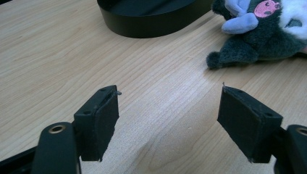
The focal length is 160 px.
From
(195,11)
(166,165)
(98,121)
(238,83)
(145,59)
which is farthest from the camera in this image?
(195,11)

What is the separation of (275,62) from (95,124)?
18.0 cm

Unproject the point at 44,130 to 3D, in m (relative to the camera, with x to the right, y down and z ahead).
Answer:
(-0.045, 0.018, 0.064)

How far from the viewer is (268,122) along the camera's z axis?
6.4 cm

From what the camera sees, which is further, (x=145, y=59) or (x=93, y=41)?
(x=93, y=41)

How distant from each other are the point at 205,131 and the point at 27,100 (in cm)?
18.0

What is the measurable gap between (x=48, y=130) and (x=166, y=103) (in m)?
0.098

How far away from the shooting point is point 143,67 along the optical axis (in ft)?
0.579

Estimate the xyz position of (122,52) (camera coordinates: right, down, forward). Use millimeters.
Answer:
(-38, -43, 196)

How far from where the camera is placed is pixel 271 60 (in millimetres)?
162

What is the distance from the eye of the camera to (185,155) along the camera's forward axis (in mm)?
117

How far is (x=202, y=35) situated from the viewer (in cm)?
20.0

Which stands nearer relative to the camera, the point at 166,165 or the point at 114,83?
the point at 166,165

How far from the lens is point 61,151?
0.054m

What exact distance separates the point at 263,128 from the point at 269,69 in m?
0.120

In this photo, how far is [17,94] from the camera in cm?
17.2

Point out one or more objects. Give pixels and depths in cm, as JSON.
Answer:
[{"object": "plush toy", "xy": [261, 32], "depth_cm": 13.5}]

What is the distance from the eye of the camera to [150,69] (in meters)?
0.173
